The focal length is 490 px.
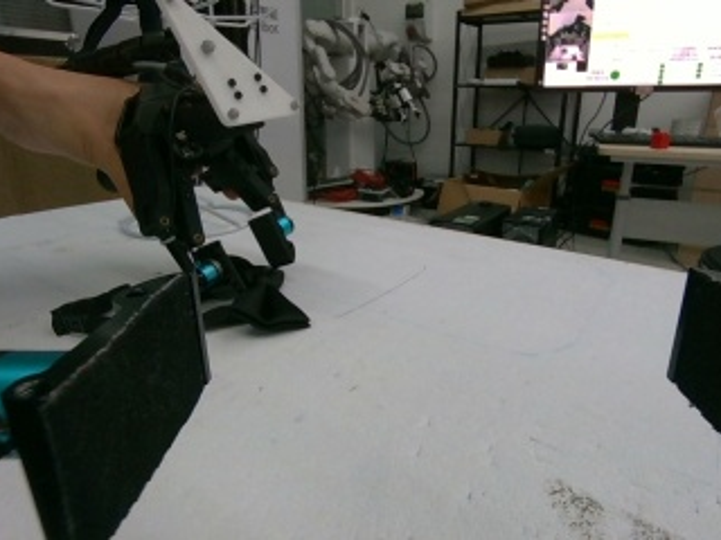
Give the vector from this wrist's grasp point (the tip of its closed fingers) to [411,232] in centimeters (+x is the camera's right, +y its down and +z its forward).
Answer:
(3.7, -4.4, 38.2)

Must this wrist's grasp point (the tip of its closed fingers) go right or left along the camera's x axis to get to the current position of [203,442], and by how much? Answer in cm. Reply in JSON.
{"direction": "left", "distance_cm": 7.8}

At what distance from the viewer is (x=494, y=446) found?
0.636ft

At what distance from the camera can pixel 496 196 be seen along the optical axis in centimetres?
254.7

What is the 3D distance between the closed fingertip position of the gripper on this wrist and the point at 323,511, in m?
0.097

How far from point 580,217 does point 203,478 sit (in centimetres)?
283.5

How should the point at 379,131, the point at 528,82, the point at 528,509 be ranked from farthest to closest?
the point at 379,131, the point at 528,82, the point at 528,509

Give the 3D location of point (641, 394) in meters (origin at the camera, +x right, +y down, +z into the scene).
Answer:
(0.133, 0.059, 0.224)

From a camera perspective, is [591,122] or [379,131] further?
[379,131]

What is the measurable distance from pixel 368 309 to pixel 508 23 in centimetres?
305.9

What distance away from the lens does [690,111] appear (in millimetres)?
2485

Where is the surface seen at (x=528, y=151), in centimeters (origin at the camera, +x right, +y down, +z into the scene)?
(105.8, -74.5, 302.6)

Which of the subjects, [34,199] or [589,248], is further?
[589,248]

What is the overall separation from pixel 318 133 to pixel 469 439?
9.976 feet

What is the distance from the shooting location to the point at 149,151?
280 millimetres

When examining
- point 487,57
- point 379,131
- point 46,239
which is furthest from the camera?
point 379,131

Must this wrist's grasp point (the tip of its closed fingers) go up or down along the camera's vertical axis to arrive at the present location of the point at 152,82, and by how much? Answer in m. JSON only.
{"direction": "up", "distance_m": 0.115}

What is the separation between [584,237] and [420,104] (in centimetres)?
136.1

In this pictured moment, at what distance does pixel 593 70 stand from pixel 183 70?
1.594 metres

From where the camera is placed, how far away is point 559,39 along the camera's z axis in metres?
1.535

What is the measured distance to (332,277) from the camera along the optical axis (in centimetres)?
37.4

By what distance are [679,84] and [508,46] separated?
5.766 ft

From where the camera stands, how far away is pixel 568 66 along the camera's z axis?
5.085ft

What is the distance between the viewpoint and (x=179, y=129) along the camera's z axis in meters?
0.291

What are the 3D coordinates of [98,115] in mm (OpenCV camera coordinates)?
(-149, -88, 286)

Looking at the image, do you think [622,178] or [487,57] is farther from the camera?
[487,57]

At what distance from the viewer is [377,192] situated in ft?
10.096
